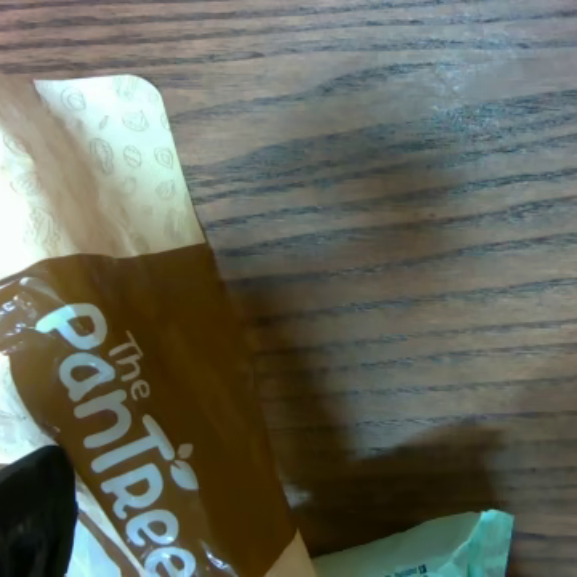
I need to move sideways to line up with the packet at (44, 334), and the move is 5.2 cm left.
